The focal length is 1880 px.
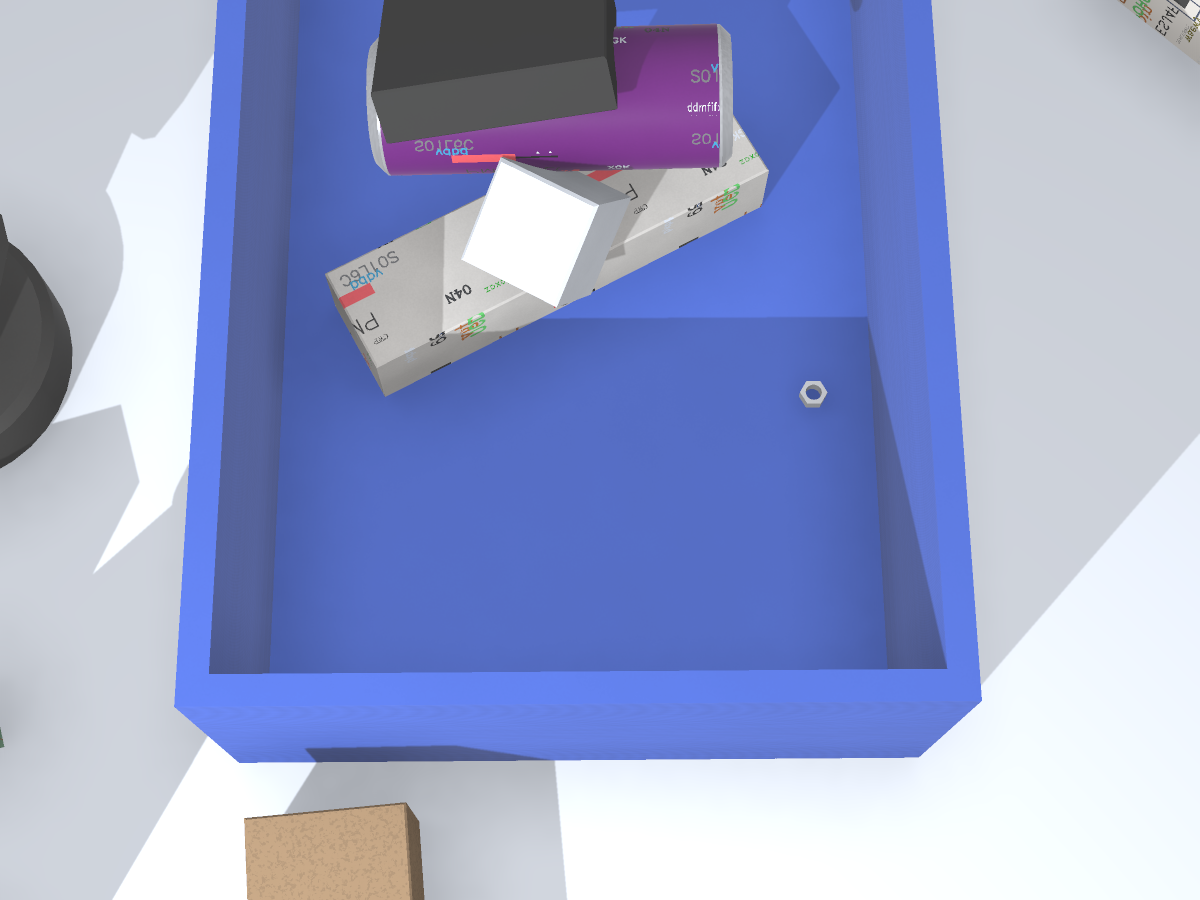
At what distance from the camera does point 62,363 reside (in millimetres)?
749

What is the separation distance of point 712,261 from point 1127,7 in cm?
22.0

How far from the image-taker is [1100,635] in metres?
0.736

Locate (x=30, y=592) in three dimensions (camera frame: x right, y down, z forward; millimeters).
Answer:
(-223, 56, 737)

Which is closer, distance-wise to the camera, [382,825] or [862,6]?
[382,825]

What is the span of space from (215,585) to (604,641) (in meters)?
0.173

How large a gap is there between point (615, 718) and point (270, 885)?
0.439 feet

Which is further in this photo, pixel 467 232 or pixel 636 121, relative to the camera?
pixel 467 232

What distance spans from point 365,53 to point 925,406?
0.310m

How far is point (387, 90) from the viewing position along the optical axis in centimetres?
66.5

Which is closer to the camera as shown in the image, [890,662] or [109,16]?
[890,662]

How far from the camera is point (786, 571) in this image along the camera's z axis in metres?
0.740

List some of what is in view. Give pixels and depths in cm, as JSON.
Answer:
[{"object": "block", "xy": [545, 230], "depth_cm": 69.2}, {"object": "box", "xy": [491, 64], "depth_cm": 66.4}]

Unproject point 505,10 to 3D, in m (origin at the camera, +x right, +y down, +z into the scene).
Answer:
(-0.034, -0.160, 0.686)

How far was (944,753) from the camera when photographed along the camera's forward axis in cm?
72.1

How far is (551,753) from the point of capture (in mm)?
702

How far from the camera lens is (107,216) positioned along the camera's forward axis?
78.7cm

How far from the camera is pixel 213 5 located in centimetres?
81.9
